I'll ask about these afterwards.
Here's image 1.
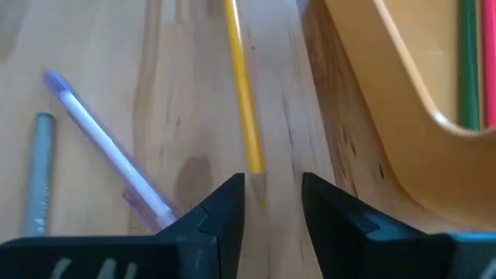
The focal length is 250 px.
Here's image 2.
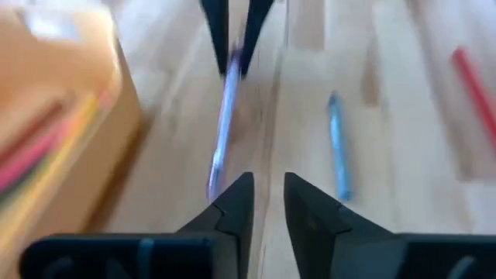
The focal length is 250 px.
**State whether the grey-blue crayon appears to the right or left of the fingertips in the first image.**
left

